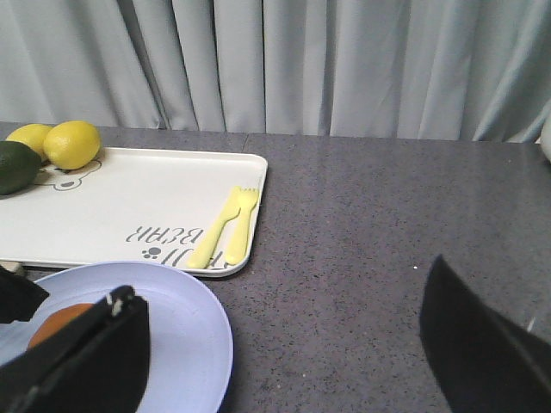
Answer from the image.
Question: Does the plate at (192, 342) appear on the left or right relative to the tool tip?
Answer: left

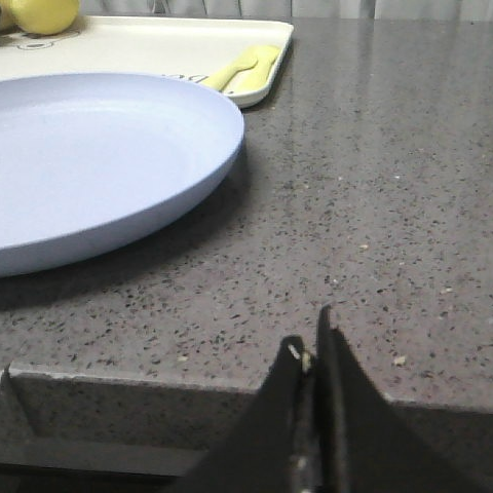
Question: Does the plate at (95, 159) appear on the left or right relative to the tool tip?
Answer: left

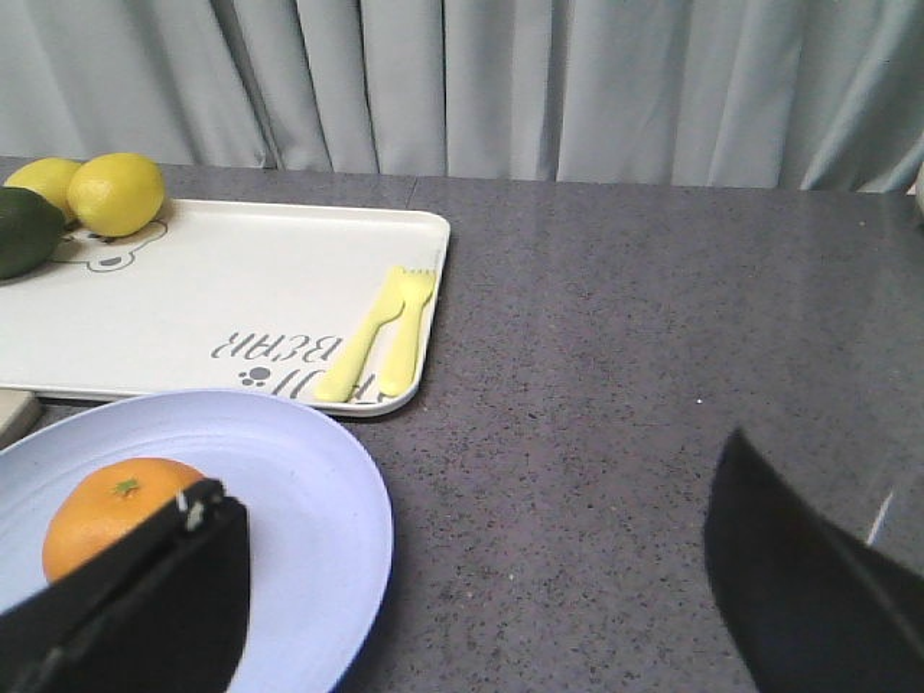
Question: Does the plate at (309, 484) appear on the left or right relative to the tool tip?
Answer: left

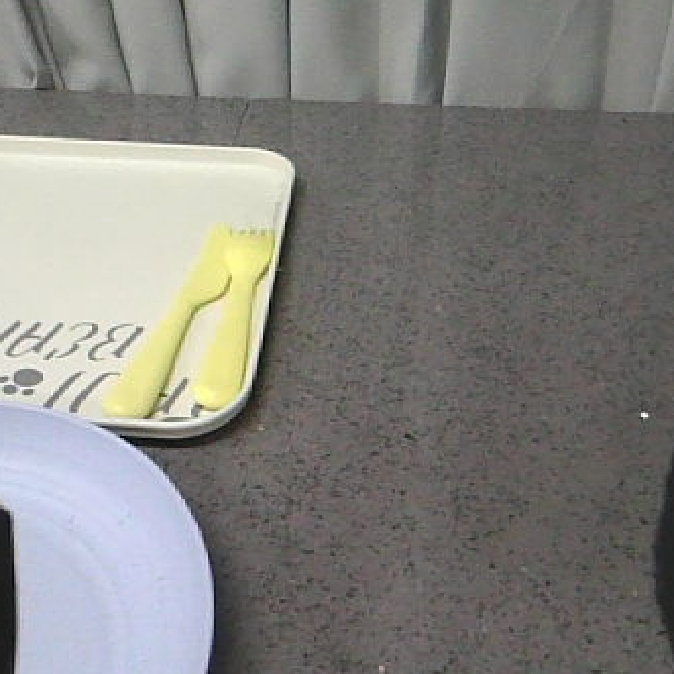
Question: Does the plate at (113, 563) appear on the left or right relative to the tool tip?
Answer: left

